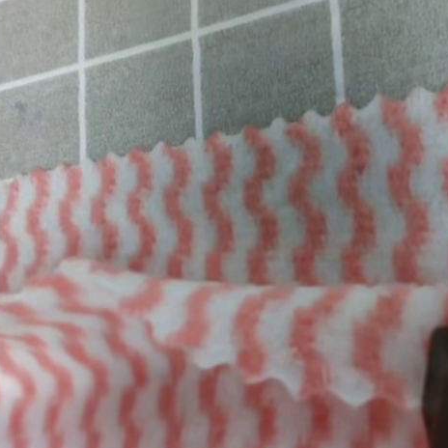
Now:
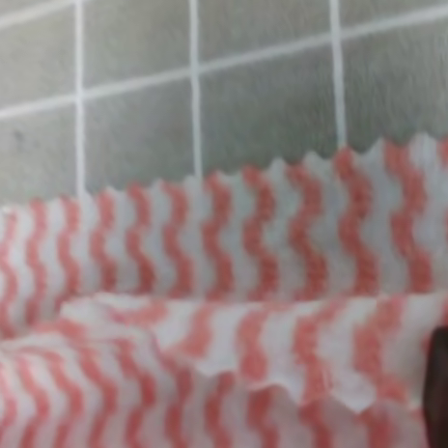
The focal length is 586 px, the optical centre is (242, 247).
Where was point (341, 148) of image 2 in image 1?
[339, 103]
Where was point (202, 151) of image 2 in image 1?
[202, 113]
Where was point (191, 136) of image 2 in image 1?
[191, 99]
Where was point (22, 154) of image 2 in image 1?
[25, 125]
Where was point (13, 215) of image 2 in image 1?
[14, 185]
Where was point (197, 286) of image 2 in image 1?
[197, 247]
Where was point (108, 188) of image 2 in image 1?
[110, 154]
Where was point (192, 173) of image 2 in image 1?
[193, 135]
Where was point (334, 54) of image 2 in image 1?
[331, 9]
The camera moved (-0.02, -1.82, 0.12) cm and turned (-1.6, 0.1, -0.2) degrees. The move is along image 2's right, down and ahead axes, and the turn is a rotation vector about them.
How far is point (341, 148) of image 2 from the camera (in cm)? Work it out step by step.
Same point in image 1: (339, 103)
Lens distortion: small
With the camera's turn undone = (339, 103) rotated by (1.6, -0.1, 0.2) degrees = (339, 86)
Disparity in y = 86 - 148 = -62 px
Pixels from centre = 86 - 247 = -161 px
Depth = (focal length * move down - pixels from centre * move ahead) / disparity = (586 * (-1.82) - (-161) * 0.12) / (-62) = (-1066.52 - (-19.32)) / (-62) = -1047.2 / (-62) = 16.9 cm
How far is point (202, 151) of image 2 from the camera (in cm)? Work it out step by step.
Same point in image 1: (202, 113)
Lens distortion: small
With the camera's turn undone = (202, 113) rotated by (1.6, -0.1, 0.2) degrees = (201, 96)
Disparity in y = 96 - 151 = -55 px
Pixels from centre = 96 - 247 = -151 px
Depth = (focal length * move down - pixels from centre * move ahead) / disparity = (586 * (-1.82) - (-151) * 0.12) / (-55) = (-1066.52 - (-18.12)) / (-55) = -1048.4 / (-55) = 19.1 cm
